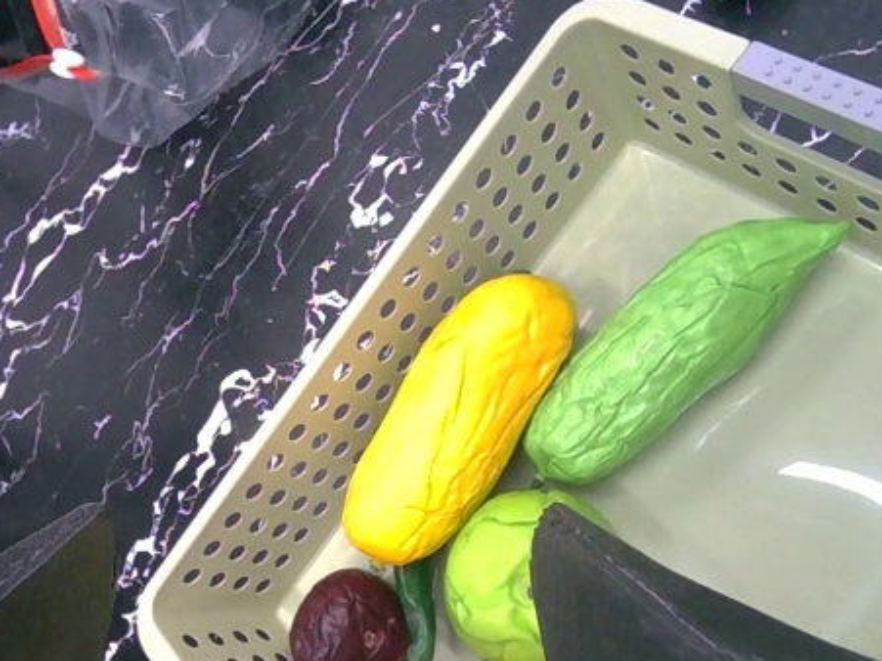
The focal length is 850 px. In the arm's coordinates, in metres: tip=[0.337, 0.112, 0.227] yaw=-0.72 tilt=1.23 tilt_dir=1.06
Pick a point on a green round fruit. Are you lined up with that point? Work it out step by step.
Green round fruit: at (487, 562)
Where the gripper would land if lowered straight down: (604, 599)
Gap right in the picture: about -0.023 m
Gap up in the picture: about 0.009 m
Picture right, in the arm's axes = (cos(yaw), sin(yaw)) = (cos(-0.72), sin(-0.72)) = (0.752, -0.659)
Picture up, in the arm's axes = (-sin(yaw), cos(yaw)) = (0.659, 0.752)
Move = gap right * picture right + gap up * picture up = -0.023 * (0.752, -0.659) + 0.009 * (0.659, 0.752) = (-0.011, 0.022) m
Target = tip + move = (0.337, 0.112) + (-0.011, 0.022) = (0.326, 0.134) m
Distance to move = sqrt((-0.011)^2 + 0.022^2) = 0.025 m
Lined up (within 0.02 m)? 0.025 >= 0.02, so no
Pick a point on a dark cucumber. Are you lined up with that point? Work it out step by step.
Dark cucumber: at (413, 575)
Where the gripper would land if lowered straight down: (604, 599)
Gap right in the picture: about -0.067 m
Gap up in the picture: about 0.011 m
Picture right, in the arm's axes = (cos(yaw), sin(yaw)) = (cos(-0.72), sin(-0.72)) = (0.752, -0.659)
Picture up, in the arm's axes = (-sin(yaw), cos(yaw)) = (0.659, 0.752)
Move = gap right * picture right + gap up * picture up = -0.067 * (0.752, -0.659) + 0.011 * (0.659, 0.752) = (-0.043, 0.052) m
Target = tip + move = (0.337, 0.112) + (-0.043, 0.052) = (0.294, 0.164) m
Distance to move = sqrt((-0.043)^2 + 0.052^2) = 0.067 m
Lined up (within 0.02 m)? 0.067 >= 0.02, so no
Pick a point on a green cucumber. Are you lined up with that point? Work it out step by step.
Green cucumber: at (695, 321)
Where the gripper would land if lowered straight down: (604, 599)
Gap right in the picture: about 0.050 m
Gap up in the picture: about 0.087 m
Picture right, in the arm's axes = (cos(yaw), sin(yaw)) = (cos(-0.72), sin(-0.72)) = (0.752, -0.659)
Picture up, in the arm's axes = (-sin(yaw), cos(yaw)) = (0.659, 0.752)
Move = gap right * picture right + gap up * picture up = 0.050 * (0.752, -0.659) + 0.087 * (0.659, 0.752) = (0.095, 0.032) m
Target = tip + move = (0.337, 0.112) + (0.095, 0.032) = (0.432, 0.144) m
Distance to move = sqrt(0.095^2 + 0.032^2) = 0.100 m
Lined up (within 0.02 m)? 0.100 >= 0.02, so no
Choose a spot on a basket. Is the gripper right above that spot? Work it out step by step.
Basket: at (881, 484)
Where the gripper would land if lowered straight down: (604, 599)
Gap right in the picture: about 0.097 m
Gap up in the picture: about 0.032 m
Picture right, in the arm's axes = (cos(yaw), sin(yaw)) = (cos(-0.72), sin(-0.72)) = (0.752, -0.659)
Picture up, in the arm's axes = (-sin(yaw), cos(yaw)) = (0.659, 0.752)
Move = gap right * picture right + gap up * picture up = 0.097 * (0.752, -0.659) + 0.032 * (0.659, 0.752) = (0.094, -0.040) m
Target = tip + move = (0.337, 0.112) + (0.094, -0.040) = (0.431, 0.072) m
Distance to move = sqrt(0.094^2 + (-0.040)^2) = 0.102 m
Lined up (within 0.02 m)? 0.102 >= 0.02, so no
